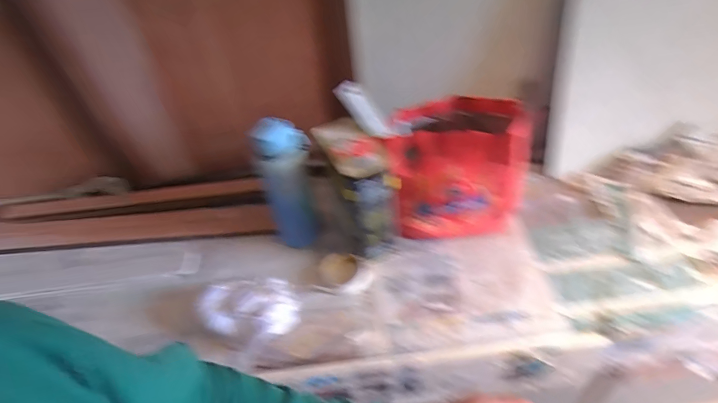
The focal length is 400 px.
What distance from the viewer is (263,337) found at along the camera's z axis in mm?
713

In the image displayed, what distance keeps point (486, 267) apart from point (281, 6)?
2.007 ft

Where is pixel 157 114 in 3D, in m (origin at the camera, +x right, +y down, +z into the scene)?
(-0.520, -0.226, 1.027)

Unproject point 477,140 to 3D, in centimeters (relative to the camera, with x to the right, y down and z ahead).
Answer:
(21.4, -11.1, 72.1)

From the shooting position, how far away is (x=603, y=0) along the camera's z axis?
2.474 ft

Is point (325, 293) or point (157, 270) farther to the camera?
point (157, 270)

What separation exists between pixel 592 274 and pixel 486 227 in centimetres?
21.9

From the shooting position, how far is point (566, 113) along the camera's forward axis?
899mm

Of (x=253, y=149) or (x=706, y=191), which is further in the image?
(x=706, y=191)

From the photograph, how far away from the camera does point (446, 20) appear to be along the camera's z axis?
1124 millimetres

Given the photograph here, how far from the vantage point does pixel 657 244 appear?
31.64 inches

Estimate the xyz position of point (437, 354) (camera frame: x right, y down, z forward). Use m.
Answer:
(0.143, 0.279, 0.722)

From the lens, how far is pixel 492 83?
4.629ft

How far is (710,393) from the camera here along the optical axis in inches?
50.80

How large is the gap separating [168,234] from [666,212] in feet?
3.750

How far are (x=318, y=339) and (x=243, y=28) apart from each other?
0.576 meters

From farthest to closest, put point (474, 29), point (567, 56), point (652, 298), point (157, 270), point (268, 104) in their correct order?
point (474, 29) → point (268, 104) → point (157, 270) → point (567, 56) → point (652, 298)

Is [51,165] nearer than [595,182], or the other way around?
[595,182]

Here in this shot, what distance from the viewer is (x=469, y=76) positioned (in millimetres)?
1369

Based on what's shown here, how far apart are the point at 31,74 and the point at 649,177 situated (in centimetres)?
144.1

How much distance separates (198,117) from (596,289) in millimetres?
1013

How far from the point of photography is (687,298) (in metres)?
0.722

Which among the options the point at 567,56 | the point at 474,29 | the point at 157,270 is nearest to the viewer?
the point at 567,56
